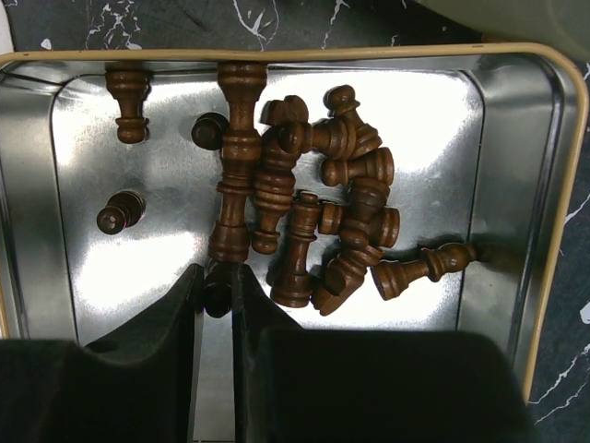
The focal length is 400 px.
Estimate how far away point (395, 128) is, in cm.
16.5
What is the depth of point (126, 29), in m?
0.163
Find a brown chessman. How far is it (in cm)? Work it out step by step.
Pixel: (442, 260)
Edge pixels: (376, 284), (472, 248)
Span in pixels = sqrt((472 - 376)**2 + (284 - 248)**2) = 103 px
Real span ~ 4.4 cm
Depth = focal length * real span / span in pixels = 400 * 4.4 / 103 = 17.1 cm
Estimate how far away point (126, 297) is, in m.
0.189
